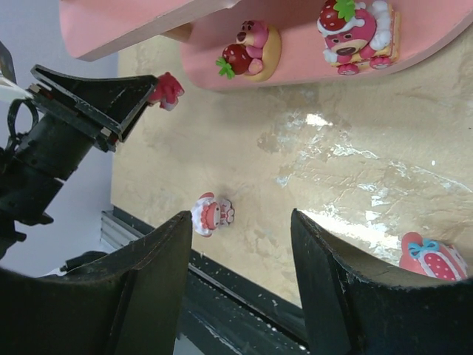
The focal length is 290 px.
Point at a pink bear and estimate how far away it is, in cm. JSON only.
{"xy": [253, 35], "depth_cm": 29.5}
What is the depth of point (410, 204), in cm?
25.0
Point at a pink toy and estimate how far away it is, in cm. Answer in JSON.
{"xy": [212, 214], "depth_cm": 38.1}
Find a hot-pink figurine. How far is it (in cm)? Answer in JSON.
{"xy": [168, 90], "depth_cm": 36.4}
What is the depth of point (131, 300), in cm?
6.9
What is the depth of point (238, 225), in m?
0.41
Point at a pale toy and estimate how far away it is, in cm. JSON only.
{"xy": [360, 33], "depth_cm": 20.7}
